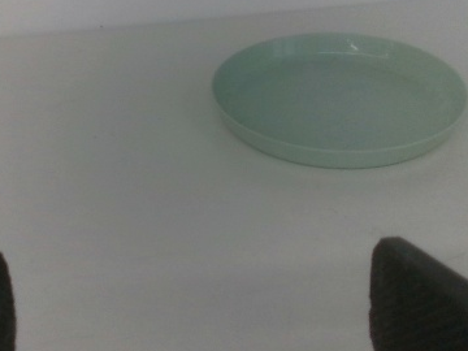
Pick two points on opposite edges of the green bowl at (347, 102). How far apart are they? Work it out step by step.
True span ~ 18.4 cm
Edge pixels: (216, 100), (466, 100)
Span in pixels = 466 - 216 = 250 px
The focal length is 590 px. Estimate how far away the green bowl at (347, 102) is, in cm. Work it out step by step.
Depth = focal length * true span / span in pixels = 590 * 18.4 / 250 = 43.4 cm
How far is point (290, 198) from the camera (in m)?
0.37
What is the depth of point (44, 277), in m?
0.33
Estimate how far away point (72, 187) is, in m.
0.40
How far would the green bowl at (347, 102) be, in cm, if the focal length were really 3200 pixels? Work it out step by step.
Depth = focal length * true span / span in pixels = 3200 * 18.4 / 250 = 235.5 cm
